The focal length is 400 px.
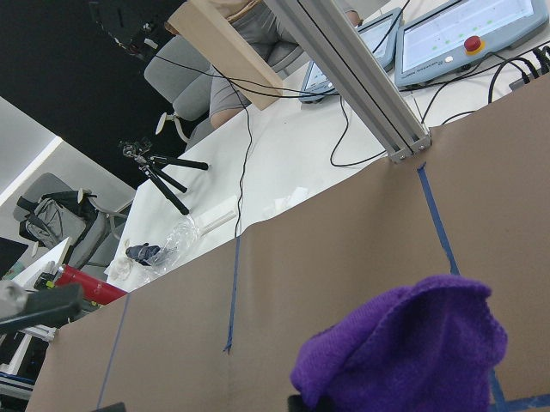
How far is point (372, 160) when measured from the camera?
0.859 m

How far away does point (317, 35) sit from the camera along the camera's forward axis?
48.8 centimetres

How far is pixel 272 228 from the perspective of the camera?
786 mm

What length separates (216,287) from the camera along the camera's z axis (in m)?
0.810

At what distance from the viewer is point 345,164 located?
0.909 m

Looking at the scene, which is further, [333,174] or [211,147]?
[211,147]

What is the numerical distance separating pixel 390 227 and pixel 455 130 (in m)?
0.179

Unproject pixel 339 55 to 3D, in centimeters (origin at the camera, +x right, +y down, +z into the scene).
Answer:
(8.1, -19.2, 50.9)

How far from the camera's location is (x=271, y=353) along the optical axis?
2.052 feet

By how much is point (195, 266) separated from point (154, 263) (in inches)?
13.30

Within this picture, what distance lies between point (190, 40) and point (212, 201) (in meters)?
0.474

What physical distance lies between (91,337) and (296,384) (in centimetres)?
104.0

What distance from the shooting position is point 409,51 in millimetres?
912

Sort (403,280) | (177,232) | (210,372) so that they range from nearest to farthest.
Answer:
(403,280) < (210,372) < (177,232)

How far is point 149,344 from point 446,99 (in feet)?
2.647

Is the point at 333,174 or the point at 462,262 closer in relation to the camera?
the point at 462,262

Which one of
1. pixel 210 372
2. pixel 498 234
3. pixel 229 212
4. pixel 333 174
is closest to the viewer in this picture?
pixel 498 234

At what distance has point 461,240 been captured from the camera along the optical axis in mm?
513

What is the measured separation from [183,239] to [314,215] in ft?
1.950

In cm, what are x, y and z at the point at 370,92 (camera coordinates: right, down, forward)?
(13.1, -15.6, 55.0)

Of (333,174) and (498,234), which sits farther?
(333,174)

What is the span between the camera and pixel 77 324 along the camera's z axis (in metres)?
1.160

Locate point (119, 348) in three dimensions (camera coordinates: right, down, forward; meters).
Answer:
(-0.371, 0.342, 0.939)
